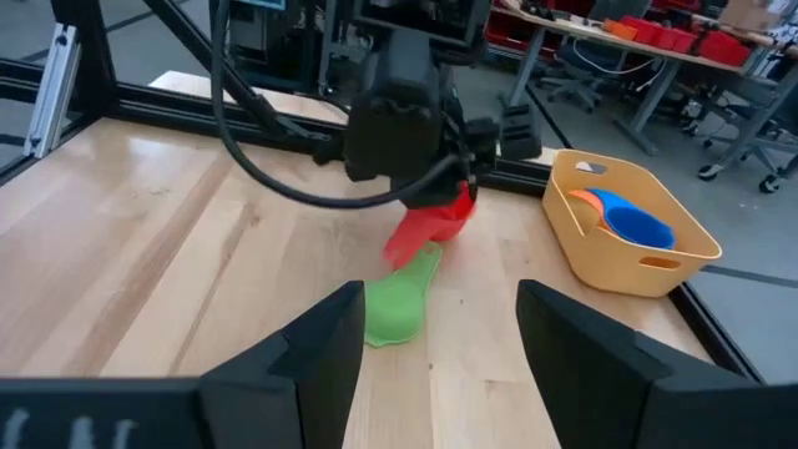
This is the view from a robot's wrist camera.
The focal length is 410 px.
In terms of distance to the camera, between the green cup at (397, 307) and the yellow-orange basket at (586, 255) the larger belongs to the yellow-orange basket.
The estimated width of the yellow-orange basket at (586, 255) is 20.9 cm.
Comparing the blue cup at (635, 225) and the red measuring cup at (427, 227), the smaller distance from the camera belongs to the red measuring cup.
